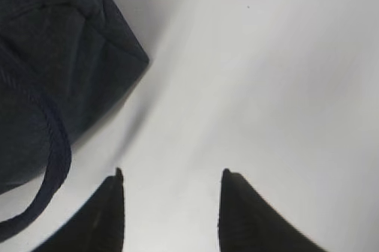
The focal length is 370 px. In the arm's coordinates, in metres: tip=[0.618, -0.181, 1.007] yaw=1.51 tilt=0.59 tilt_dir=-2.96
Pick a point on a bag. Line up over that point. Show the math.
Bag: pixel (8, 69)
Going straight down, the gripper lands at: (204, 185)
Gap right in the picture ≈ -0.105 m
Gap up in the picture ≈ 0.070 m
Picture right, in the arm's axes = (cos(yaw), sin(yaw)) = (cos(1.51), sin(1.51)) = (0.061, 0.998)
Picture up, in the arm's axes = (-sin(yaw), cos(yaw)) = (-0.998, 0.061)
Move = gap right * picture right + gap up * picture up = -0.105 * (0.061, 0.998) + 0.070 * (-0.998, 0.061) = (-0.076, -0.101) m
Goal = tip + move = (0.618, -0.181) + (-0.076, -0.101) = (0.542, -0.282) m
Length of the move = sqrt((-0.076)^2 + (-0.101)^2) = 0.126 m
Lined up before the move (within 0.02 m)? 0.126 >= 0.02, so no
